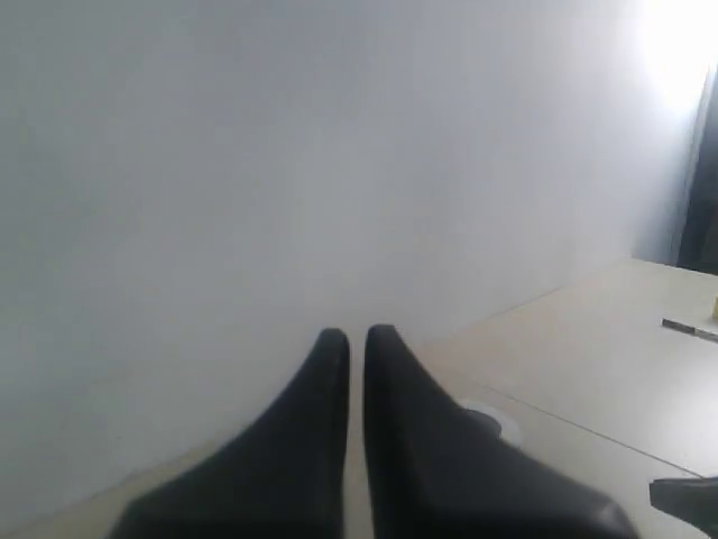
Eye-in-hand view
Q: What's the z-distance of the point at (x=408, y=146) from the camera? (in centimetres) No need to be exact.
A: 93 cm
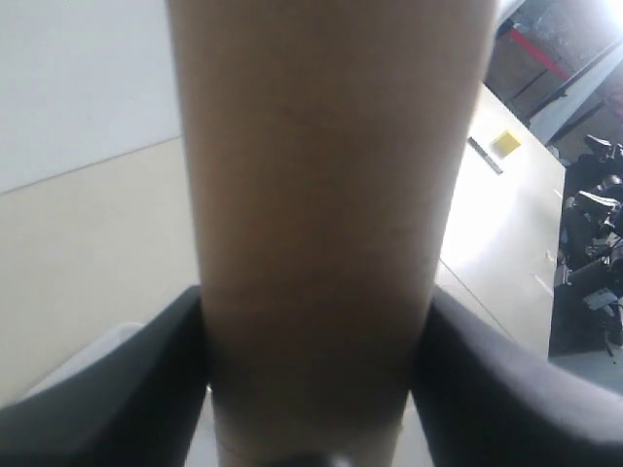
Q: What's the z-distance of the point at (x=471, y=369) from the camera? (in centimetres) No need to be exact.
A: 9 cm
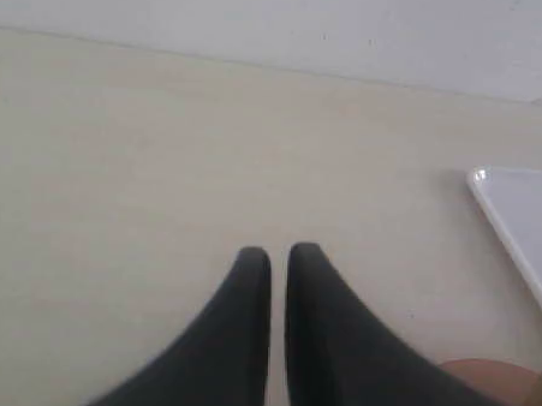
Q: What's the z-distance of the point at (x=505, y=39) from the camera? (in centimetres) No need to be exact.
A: 64 cm
